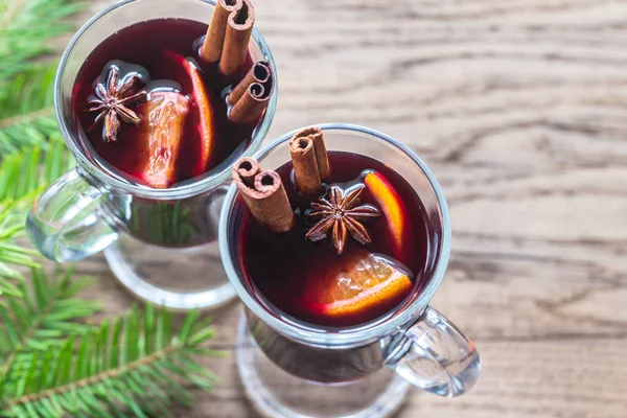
Query: Kindly provide the distance between the orange slice @ (196, 117) and the glass rim @ (354, 332). In millimetres, please. Number only.
Result: 100
Query: Say the depth of the cinnamon stick @ (264, 195). In millimetres, please. Number only.
Result: 380
Query: Looking at this photo, what's the depth of the glass rim @ (354, 332) in millimetres? Number only.
Result: 396
Query: open gripper how much for the star anise @ (116, 102) in millimetres? Number only.
Result: 25
Query: How far should the jaws open to grab the cinnamon stick @ (264, 195) in millimetres? Number only.
Result: 13
